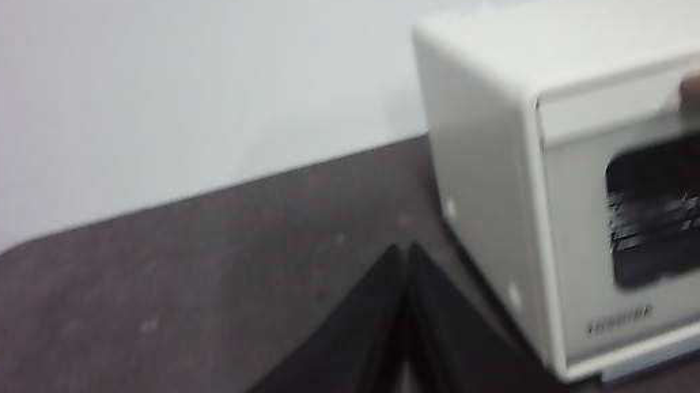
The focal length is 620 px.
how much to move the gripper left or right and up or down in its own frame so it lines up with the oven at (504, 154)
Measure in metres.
0.052 metres right and 0.065 metres down

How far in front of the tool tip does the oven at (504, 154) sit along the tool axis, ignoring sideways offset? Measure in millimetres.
194 millimetres

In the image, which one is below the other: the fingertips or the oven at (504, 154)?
the fingertips

